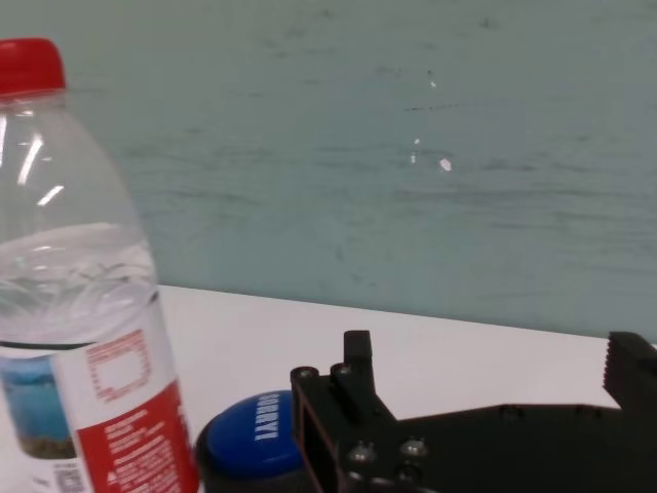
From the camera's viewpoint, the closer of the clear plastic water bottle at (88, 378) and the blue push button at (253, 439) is the clear plastic water bottle.
